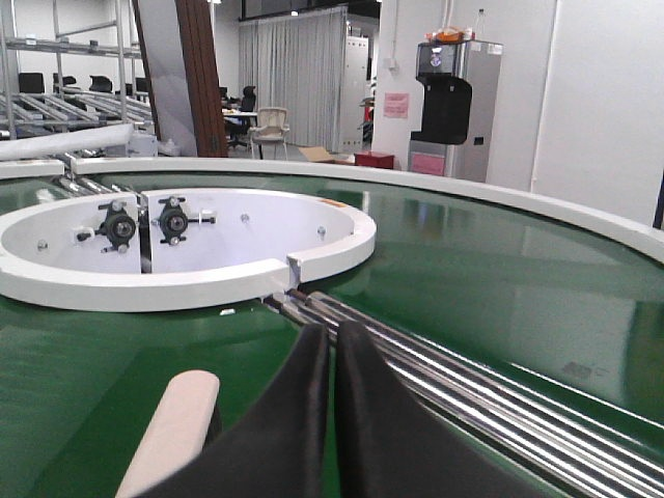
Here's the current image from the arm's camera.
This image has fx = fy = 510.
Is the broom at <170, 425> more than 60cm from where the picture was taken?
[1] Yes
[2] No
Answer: 2
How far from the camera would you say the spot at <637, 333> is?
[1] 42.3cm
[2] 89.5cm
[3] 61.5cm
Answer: 3
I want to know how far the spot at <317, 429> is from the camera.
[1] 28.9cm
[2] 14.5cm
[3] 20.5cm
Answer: 2
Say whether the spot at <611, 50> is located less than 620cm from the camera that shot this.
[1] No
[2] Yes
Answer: 2
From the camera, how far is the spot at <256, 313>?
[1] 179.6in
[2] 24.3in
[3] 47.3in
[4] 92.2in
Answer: 2
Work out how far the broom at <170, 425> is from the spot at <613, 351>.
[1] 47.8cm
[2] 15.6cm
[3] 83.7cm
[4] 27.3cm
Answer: 1
